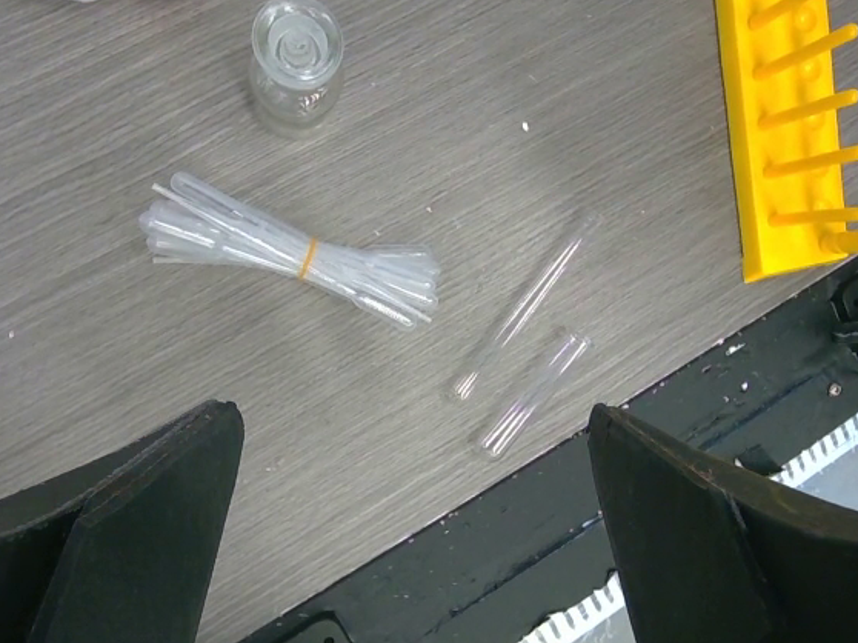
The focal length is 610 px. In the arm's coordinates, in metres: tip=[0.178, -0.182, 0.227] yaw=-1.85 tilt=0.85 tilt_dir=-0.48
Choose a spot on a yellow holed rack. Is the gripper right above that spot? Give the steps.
Yellow holed rack: pixel (780, 43)
Where the gripper would land: (335, 353)
Offset right in the image ≈ 0.287 m
Offset up in the image ≈ 0.200 m
Image right, in the arm's axes = (cos(yaw), sin(yaw)) = (cos(-1.85), sin(-1.85)) = (-0.276, -0.961)
Image up, in the arm's axes = (-sin(yaw), cos(yaw)) = (0.961, -0.276)
Move = offset right × image right + offset up × image up = 0.287 × (-0.276, -0.961) + 0.200 × (0.961, -0.276) = (0.113, -0.331) m
Goal = tip + move = (0.178, -0.182) + (0.113, -0.331) = (0.291, -0.513) m
Length of the move = √(0.113² + (-0.331)²) = 0.350 m
Lined up (within 0.02 m)? 0.350 ≥ 0.02, so no
